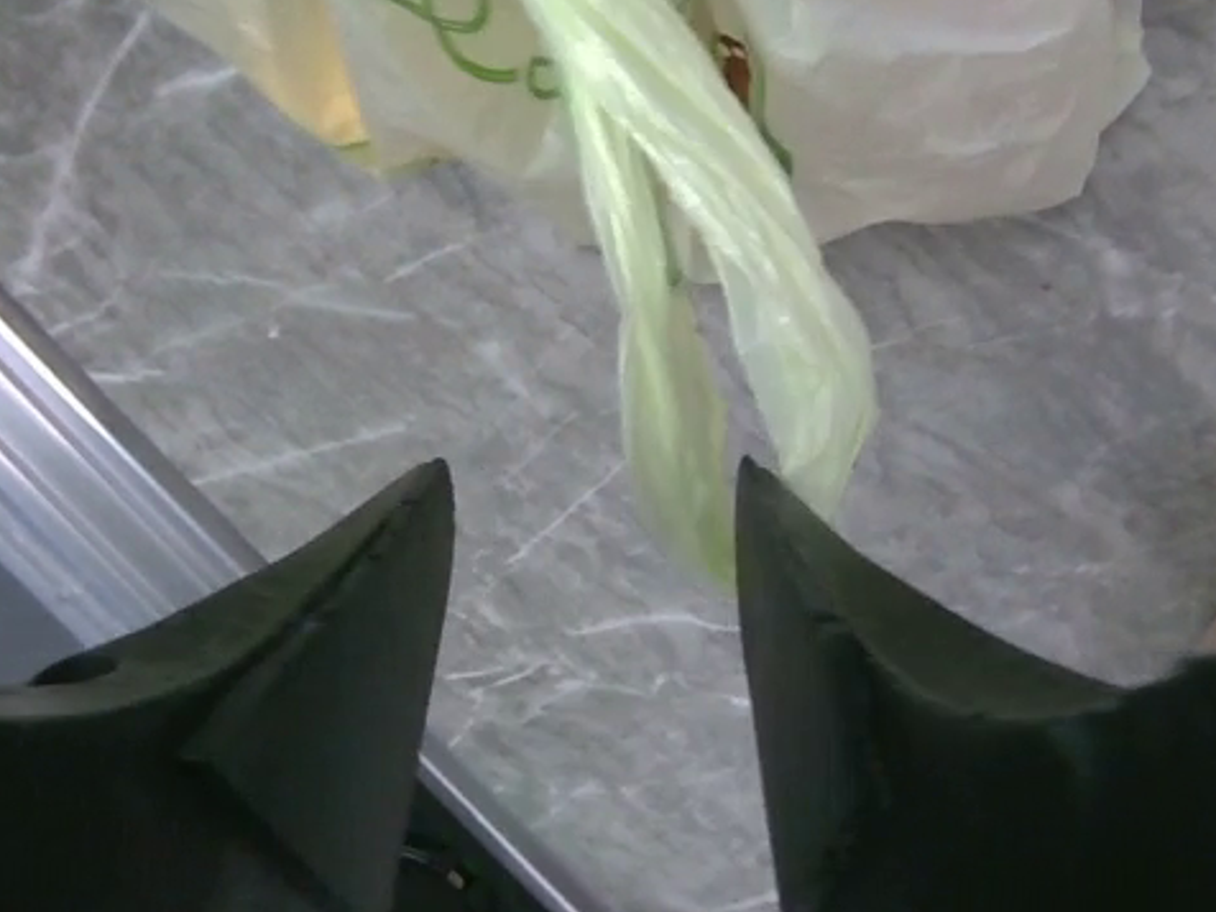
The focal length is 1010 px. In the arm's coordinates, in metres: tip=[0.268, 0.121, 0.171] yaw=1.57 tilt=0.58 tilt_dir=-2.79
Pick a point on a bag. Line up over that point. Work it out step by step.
Bag: at (749, 8)
Spot straight below the gripper: (611, 451)
Error right in the image ≈ 0.017 m
Error up in the image ≈ 0.067 m
Image right, in the arm's axes = (cos(yaw), sin(yaw)) = (cos(1.57), sin(1.57)) = (0.001, 1.000)
Image up, in the arm's axes = (-sin(yaw), cos(yaw)) = (-1.000, 0.001)
Move = error right · image right + error up · image up = 0.017 · (0.001, 1.000) + 0.067 · (-1.000, 0.001) = (-0.067, 0.017) m
New position = tip + move = (0.268, 0.121) + (-0.067, 0.017) = (0.201, 0.138) m
Distance to move = √((-0.067)² + 0.017²) = 0.069 m
Lined up to begin with (within 0.02 m)? 0.069 ≥ 0.02, so no
